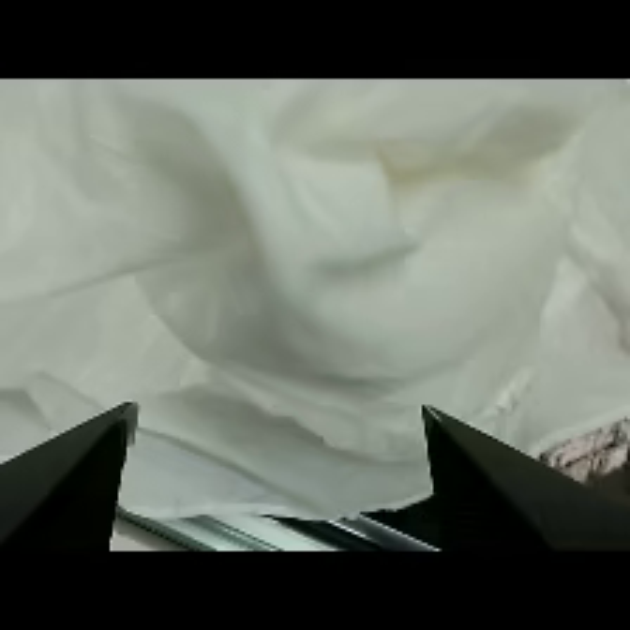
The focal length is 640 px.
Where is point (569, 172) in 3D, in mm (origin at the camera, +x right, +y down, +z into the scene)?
(146, -87, 320)

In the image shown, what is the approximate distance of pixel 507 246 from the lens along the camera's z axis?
31.7cm

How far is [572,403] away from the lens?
33.3 cm

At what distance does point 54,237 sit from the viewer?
328 mm

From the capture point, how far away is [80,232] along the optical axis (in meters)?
0.328

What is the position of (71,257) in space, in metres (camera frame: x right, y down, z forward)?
(-0.103, -0.047, 0.330)

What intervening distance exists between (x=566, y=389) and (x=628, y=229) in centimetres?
8.5

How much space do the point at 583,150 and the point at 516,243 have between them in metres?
0.056

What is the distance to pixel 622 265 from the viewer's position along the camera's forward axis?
32.2 centimetres

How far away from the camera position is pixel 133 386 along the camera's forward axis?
1.120 feet

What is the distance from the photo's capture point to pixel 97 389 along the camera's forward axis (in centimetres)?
34.3

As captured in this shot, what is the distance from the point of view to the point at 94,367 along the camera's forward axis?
0.343m

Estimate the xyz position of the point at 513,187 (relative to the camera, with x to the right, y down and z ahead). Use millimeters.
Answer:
(119, -81, 321)

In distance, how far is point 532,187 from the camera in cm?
32.0
